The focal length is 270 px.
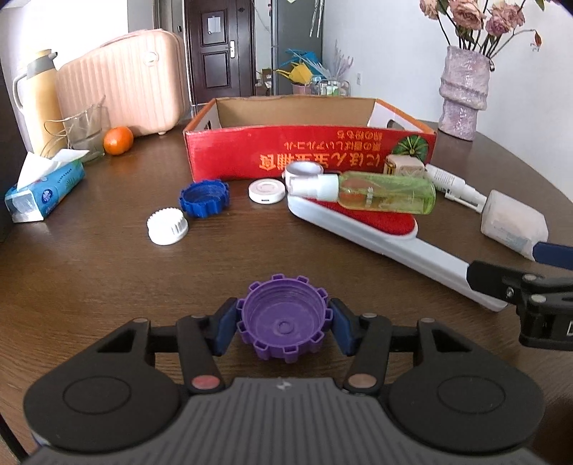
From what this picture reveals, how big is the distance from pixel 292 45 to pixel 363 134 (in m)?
2.937

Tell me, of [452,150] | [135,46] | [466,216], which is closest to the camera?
[466,216]

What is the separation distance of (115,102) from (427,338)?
63.0 cm

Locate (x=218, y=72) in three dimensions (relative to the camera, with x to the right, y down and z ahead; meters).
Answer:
(-1.162, -2.896, 3.934)

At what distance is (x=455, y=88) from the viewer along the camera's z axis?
48.5 centimetres

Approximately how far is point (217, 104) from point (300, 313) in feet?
1.508

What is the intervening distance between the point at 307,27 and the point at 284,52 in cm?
41.9

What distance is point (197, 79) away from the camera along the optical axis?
3959mm

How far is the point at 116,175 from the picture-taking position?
1.215ft

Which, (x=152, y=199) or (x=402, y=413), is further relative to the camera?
(x=152, y=199)

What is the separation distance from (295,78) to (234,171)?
2588mm

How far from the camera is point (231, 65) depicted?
3.882 m

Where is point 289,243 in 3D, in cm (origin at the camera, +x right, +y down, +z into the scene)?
(0.4, 0.4, 24.2)

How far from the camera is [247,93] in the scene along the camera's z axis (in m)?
4.235

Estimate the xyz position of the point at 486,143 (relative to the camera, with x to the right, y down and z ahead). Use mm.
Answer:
(580, -275, 573)

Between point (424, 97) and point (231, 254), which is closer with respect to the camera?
point (231, 254)

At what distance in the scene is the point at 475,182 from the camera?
36.1 centimetres

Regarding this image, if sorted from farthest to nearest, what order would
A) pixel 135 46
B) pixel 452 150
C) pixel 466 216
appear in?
pixel 452 150, pixel 135 46, pixel 466 216

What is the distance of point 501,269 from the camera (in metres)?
0.109

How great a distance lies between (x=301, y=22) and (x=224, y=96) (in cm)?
237.1

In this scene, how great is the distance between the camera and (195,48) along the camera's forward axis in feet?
11.699

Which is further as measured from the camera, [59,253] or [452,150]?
[452,150]

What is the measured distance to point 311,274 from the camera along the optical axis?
0.701 feet
